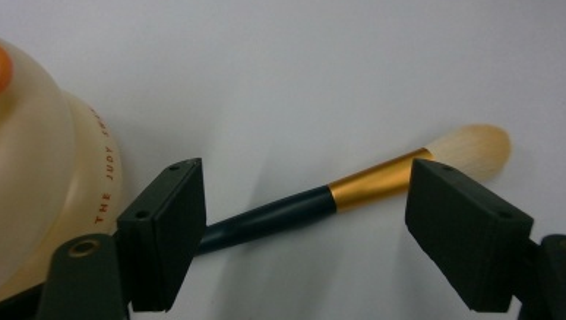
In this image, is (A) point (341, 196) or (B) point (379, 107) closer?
(A) point (341, 196)

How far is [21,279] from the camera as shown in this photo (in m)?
0.098

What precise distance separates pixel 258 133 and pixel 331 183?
44mm

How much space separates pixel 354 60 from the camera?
0.546ft

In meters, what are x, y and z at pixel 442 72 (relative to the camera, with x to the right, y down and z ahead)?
(0.081, -0.045, 0.161)

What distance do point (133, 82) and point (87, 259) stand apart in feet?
0.434

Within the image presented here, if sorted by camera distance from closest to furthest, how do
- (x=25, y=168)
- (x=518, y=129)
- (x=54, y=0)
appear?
(x=25, y=168)
(x=518, y=129)
(x=54, y=0)

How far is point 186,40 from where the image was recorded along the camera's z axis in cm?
17.7

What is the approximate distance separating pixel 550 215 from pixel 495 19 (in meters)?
0.107

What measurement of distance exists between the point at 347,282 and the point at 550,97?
5.27 inches

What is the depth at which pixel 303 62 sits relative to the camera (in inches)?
6.61

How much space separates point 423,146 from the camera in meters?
0.147

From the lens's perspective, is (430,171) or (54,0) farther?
(54,0)

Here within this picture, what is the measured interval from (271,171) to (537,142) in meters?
0.124

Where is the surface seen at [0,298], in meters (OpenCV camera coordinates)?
(-0.085, 0.042, 0.095)

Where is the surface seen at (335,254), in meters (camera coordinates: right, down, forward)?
(0.022, 0.040, 0.133)

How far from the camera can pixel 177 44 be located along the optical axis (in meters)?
0.176

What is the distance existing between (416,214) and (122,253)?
79mm

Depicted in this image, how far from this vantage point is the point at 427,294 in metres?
0.126

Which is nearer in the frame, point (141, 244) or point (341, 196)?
point (141, 244)

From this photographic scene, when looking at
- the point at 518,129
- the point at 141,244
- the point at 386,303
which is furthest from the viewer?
the point at 518,129

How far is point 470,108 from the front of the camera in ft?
0.504

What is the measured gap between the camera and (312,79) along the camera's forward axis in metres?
0.164
